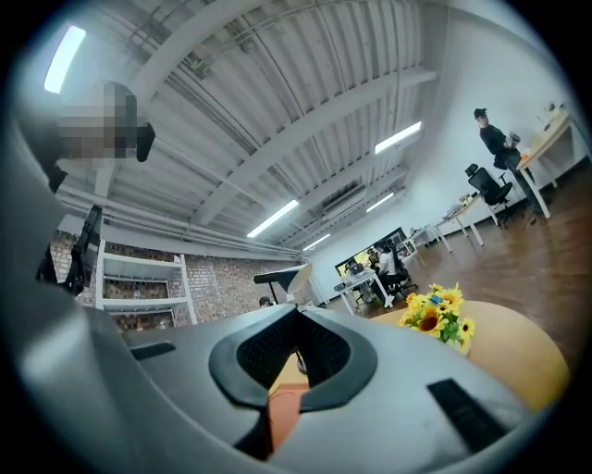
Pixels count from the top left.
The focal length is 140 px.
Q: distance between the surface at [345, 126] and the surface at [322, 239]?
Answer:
Estimated: 370.6 cm.
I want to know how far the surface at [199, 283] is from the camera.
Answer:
It's about 217.4 cm away.
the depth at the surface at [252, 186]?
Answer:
243.6 cm, roughly.
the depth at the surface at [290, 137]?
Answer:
I'd estimate 175.7 cm.
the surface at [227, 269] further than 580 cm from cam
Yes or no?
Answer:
no
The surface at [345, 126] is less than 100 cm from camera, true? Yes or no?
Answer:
no
